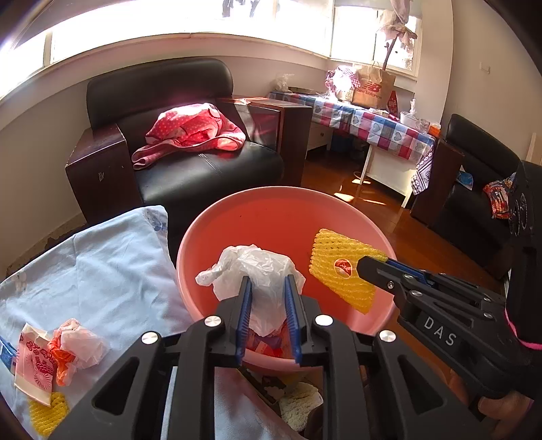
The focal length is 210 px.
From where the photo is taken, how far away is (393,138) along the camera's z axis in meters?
1.01

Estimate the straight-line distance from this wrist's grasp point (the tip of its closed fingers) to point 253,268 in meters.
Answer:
0.02

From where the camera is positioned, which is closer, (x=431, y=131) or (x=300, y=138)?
(x=300, y=138)

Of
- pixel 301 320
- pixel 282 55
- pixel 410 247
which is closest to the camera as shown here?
pixel 301 320

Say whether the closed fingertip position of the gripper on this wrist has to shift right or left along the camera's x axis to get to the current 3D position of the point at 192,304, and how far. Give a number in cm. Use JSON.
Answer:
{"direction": "left", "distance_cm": 5.7}

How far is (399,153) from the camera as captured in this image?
103.8cm

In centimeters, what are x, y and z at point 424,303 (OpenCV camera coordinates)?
(6.9, 3.3, 7.0)

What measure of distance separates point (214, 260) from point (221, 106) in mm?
974

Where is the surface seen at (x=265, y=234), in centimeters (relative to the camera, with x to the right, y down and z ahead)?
(-0.5, 0.6, 30.3)

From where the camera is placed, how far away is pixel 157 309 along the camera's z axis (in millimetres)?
167

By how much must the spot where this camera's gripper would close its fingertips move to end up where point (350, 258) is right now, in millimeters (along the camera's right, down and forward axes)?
(71, -10, 39)

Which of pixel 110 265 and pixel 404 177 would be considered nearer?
pixel 110 265

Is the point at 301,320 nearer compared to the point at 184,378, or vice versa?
the point at 184,378

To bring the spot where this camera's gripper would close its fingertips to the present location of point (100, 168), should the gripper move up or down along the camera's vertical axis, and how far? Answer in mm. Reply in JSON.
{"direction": "up", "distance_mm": 185}

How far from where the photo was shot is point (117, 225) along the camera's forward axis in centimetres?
24.1

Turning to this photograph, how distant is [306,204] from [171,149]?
0.66 metres

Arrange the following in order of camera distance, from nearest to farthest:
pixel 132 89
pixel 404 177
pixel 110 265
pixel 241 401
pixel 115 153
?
pixel 241 401
pixel 110 265
pixel 115 153
pixel 132 89
pixel 404 177

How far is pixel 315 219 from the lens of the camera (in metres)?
0.29

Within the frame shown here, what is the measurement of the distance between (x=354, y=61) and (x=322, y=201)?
208.2 cm

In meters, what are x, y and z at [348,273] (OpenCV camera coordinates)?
(0.070, 0.038, 0.171)

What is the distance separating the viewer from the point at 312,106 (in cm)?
128.4

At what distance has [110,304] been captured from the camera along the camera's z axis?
0.560 ft

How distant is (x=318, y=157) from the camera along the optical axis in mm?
1696

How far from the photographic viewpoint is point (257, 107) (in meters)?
0.76

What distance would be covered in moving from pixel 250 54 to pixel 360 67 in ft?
2.79

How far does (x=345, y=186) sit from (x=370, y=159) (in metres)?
0.26

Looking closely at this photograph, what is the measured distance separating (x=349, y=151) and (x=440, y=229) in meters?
1.16
